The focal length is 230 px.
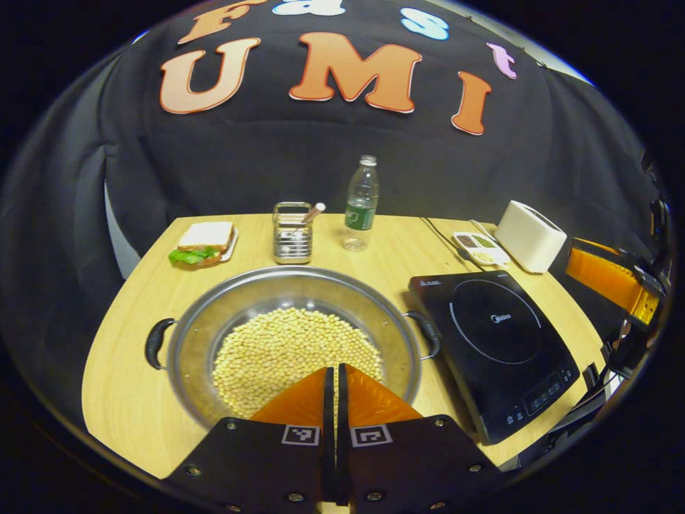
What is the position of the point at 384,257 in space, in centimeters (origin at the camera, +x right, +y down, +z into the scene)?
(9.0, 0.1, 47.2)

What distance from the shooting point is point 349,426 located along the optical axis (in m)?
0.073

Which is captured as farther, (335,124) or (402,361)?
(335,124)

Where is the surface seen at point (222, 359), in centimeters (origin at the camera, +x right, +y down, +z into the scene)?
(-14.5, 14.4, 22.3)

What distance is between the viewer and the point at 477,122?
1.670 ft

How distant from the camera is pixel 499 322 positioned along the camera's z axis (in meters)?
0.263

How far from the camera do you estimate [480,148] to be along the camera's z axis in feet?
1.869

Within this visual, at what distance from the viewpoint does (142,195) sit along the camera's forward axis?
494 mm

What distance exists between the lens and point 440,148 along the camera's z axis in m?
0.578

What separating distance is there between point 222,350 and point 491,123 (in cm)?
96.3

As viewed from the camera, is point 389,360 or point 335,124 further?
point 335,124

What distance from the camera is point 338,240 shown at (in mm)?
513

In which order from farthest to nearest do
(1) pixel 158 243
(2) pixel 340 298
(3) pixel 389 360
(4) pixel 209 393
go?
(1) pixel 158 243 → (2) pixel 340 298 → (3) pixel 389 360 → (4) pixel 209 393

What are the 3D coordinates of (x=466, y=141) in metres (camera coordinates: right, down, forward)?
(0.404, -0.418, 0.557)

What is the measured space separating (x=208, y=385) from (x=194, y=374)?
0.90 inches

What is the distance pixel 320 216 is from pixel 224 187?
31.2 cm

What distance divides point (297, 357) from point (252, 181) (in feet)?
1.816

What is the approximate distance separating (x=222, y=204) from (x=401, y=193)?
1.837 feet

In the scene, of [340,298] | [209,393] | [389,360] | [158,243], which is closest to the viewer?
[209,393]

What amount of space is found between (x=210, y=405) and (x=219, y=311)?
0.144 m

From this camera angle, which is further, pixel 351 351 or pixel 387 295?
pixel 387 295

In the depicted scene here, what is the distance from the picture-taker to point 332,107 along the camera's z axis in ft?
1.567

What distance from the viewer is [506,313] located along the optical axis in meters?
0.276
